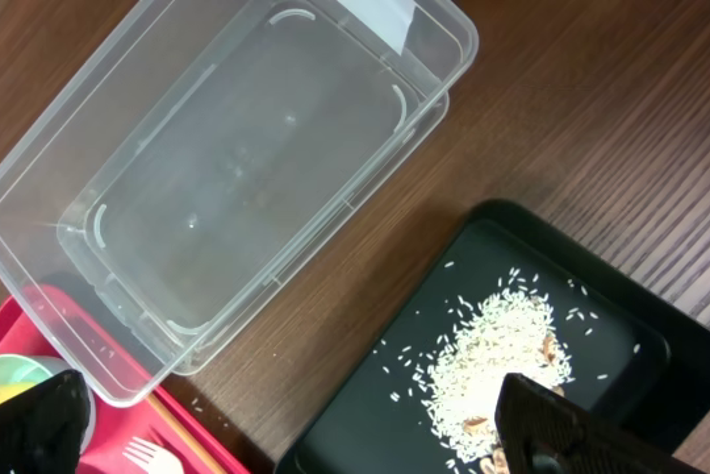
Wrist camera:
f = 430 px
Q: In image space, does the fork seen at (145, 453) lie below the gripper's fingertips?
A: Yes.
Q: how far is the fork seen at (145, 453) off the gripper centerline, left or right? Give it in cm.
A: It comes to 13 centimeters to the left.
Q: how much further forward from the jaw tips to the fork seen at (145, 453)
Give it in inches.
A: Around 7 inches forward.
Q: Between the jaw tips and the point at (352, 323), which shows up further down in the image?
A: The jaw tips are further down in the image.
